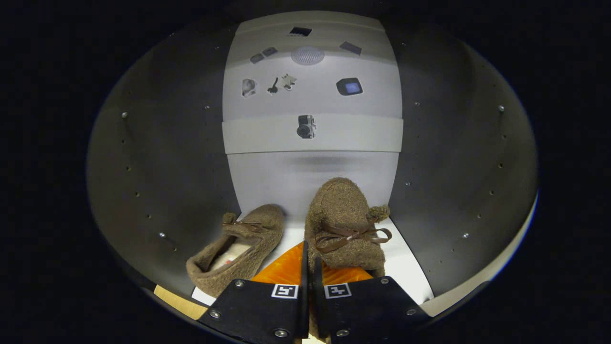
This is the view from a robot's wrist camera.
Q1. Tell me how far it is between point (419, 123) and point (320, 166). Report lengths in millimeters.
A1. Estimated: 189 mm.

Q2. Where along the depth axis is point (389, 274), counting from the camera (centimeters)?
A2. Roughly 15.8 cm from the viewpoint.

